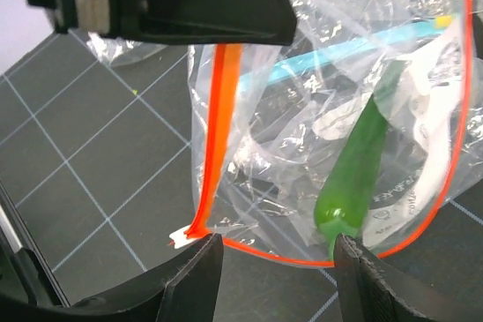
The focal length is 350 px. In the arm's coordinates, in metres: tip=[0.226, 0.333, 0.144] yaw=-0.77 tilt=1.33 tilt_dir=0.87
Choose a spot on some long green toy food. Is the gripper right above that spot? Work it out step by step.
Long green toy food: pixel (345, 194)
Spot straight below the gripper: (320, 298)
Gap right in the image ≈ 0.028 m
Gap up in the image ≈ 0.046 m
Image right, in the arm's axes = (cos(yaw), sin(yaw)) = (cos(-0.77), sin(-0.77)) = (0.718, -0.696)
Image up, in the arm's axes = (-sin(yaw), cos(yaw)) = (0.696, 0.718)
Move = gap right * image right + gap up * image up = 0.028 * (0.718, -0.696) + 0.046 * (0.696, 0.718) = (0.052, 0.014) m
New position = tip + move = (0.226, 0.333) + (0.052, 0.014) = (0.278, 0.347) m
Length of the move = sqrt(0.052^2 + 0.014^2) = 0.054 m
Lined up (within 0.02 m)? 0.054 >= 0.02, so no
